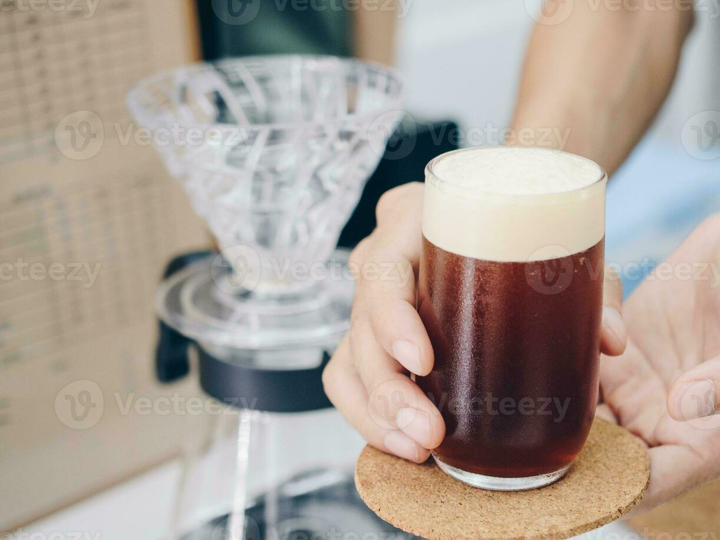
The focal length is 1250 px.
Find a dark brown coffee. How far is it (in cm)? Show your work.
Position in the image: (512, 358)
Endpoints: (509, 263), (516, 476)
Size in pixels = sqrt((516 - 509)^2 + (476 - 263)^2) = 213 px
Real size: about 7.4 cm
Depth = focal length * real size / size in pixels = 1250 * 7.4 / 213 = 43.4 cm
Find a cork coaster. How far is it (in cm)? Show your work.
Position in the image: (508, 512)
Endpoints: (368, 504), (649, 481)
Size in pixels = sqrt((649 - 368)^2 + (504 - 481)^2) = 282 px
Real size: about 9.8 cm
Depth = focal length * real size / size in pixels = 1250 * 9.8 / 282 = 43.4 cm
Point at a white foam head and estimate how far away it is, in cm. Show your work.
Position in the image: (514, 204)
Endpoints: (423, 202), (604, 205)
Size in pixels = sqrt((604 - 423)^2 + (205 - 202)^2) = 181 px
Real size: about 6.1 cm
Depth = focal length * real size / size in pixels = 1250 * 6.1 / 181 = 42.1 cm
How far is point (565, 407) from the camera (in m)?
0.441
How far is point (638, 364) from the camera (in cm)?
55.6
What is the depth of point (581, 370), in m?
0.445
